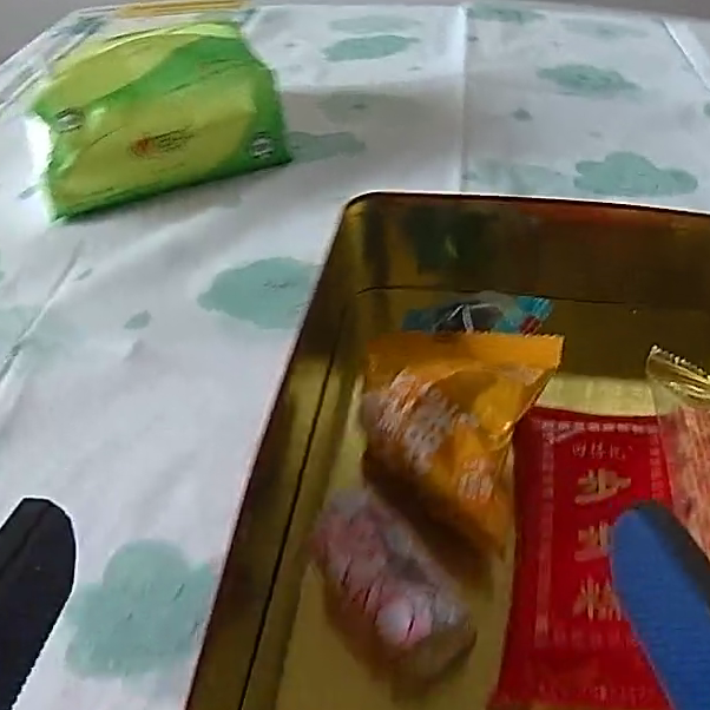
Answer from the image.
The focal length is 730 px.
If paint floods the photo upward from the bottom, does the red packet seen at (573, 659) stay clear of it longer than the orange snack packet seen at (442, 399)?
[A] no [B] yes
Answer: [A]
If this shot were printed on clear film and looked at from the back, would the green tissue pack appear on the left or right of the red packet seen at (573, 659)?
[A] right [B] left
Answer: [A]
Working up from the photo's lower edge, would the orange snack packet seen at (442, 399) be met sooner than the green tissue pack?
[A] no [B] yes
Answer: [B]
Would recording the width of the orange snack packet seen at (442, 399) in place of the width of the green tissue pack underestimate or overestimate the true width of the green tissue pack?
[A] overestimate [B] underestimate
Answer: [B]
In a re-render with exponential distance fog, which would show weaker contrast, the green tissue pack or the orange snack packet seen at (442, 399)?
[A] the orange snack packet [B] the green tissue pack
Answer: [B]
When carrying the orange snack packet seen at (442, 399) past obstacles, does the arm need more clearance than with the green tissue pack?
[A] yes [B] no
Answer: [B]
